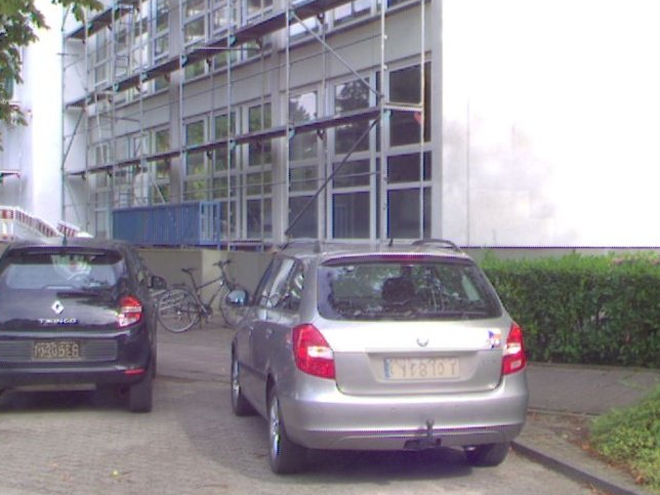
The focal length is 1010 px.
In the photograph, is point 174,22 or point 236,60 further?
point 174,22

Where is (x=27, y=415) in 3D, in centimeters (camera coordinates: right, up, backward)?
(-268, -143, -901)

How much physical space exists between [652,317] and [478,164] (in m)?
5.01

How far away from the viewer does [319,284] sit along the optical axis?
6349 mm

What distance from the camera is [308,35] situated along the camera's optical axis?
20.0 m

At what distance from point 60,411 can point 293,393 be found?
3.90 meters

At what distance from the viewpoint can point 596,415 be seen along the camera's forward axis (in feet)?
29.1

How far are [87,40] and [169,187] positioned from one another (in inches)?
264

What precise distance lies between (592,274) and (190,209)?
10.1m

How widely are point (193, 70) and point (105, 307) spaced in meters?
16.7

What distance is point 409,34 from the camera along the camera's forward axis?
1601 centimetres

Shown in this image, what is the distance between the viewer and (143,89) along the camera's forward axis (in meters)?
26.5

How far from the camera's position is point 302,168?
774 inches

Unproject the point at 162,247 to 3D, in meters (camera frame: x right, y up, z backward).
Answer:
(-4.07, 0.00, -24.60)

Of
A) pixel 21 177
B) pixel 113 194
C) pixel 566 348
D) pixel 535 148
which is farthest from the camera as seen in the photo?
pixel 21 177

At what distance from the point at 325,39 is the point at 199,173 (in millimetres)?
7695

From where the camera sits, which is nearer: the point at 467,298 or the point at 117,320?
the point at 467,298

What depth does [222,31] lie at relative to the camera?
74.3 ft

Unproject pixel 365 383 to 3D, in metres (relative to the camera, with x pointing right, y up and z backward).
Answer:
(0.22, -0.78, -6.03)

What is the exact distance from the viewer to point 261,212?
24891mm

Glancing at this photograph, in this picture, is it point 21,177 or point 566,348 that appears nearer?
point 566,348

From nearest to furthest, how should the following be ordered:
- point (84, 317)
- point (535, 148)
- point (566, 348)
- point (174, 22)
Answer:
point (84, 317) → point (566, 348) → point (535, 148) → point (174, 22)

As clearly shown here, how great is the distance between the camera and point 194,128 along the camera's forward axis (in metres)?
24.8
